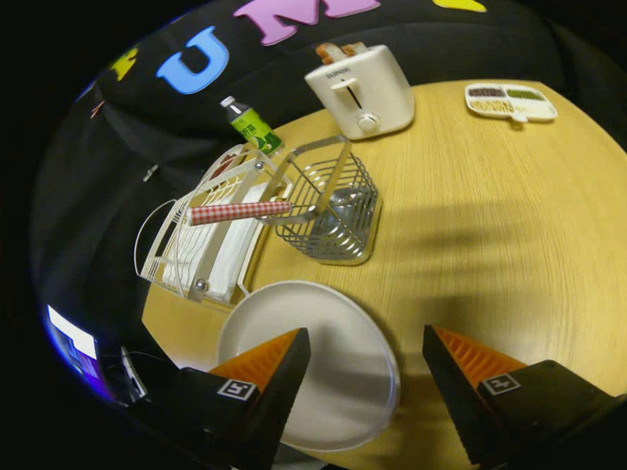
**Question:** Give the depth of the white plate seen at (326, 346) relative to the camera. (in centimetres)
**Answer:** The white plate seen at (326, 346) sits about 18.4 cm away.

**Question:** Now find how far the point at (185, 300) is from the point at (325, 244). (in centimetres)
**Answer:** About 36.9 cm apart.

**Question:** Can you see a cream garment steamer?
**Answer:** no

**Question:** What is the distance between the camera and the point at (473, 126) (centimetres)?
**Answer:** Around 23.8 cm.

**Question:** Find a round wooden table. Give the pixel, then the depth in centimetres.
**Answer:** (509, 248), 14.3 cm

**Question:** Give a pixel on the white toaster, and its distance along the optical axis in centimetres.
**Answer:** (361, 90), 25.2 cm

